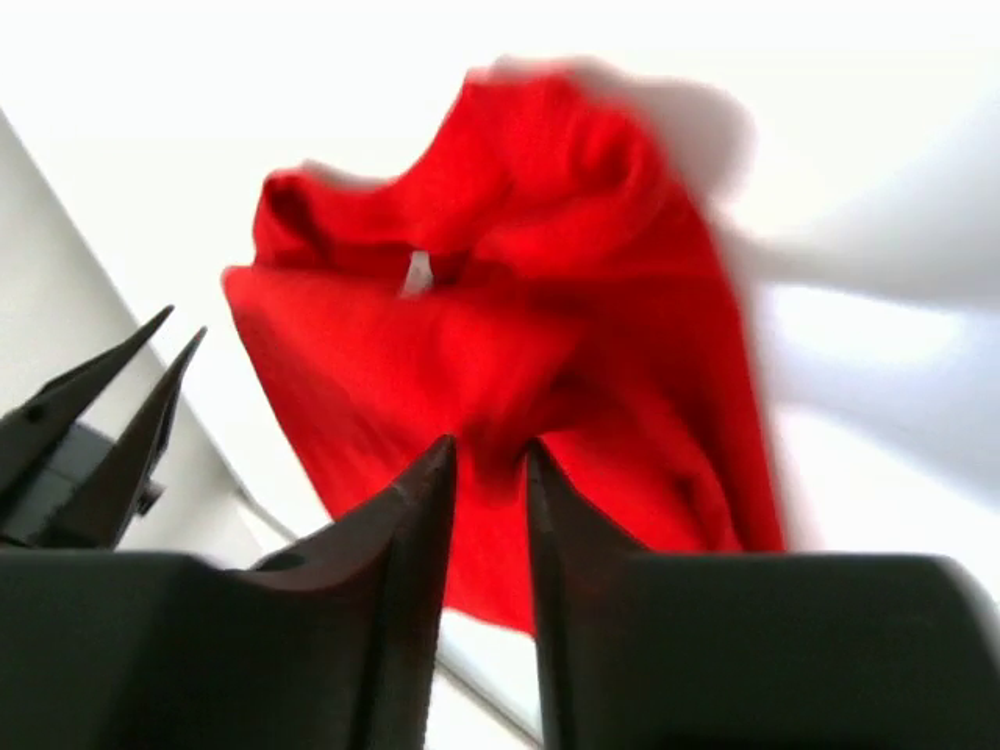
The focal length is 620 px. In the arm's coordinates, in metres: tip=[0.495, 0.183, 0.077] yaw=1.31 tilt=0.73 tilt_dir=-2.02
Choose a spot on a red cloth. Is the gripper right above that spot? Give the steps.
Red cloth: pixel (574, 324)
Spot straight below the gripper: (552, 396)
Offset right in the image ≈ -0.004 m
Offset up in the image ≈ 0.014 m
Image right, in the arm's axes = (cos(yaw), sin(yaw)) = (cos(1.31), sin(1.31)) = (0.258, 0.966)
Image up, in the arm's axes = (-sin(yaw), cos(yaw)) = (-0.966, 0.258)
Move = offset right * image right + offset up * image up = -0.004 * (0.258, 0.966) + 0.014 * (-0.966, 0.258) = (-0.015, 0.000) m
Target = tip + move = (0.495, 0.183) + (-0.015, 0.000) = (0.480, 0.183) m
Distance to move = sqrt((-0.015)^2 + 0.000^2) = 0.015 m
Lined up (within 0.02 m)? 0.015 < 0.02, so yes
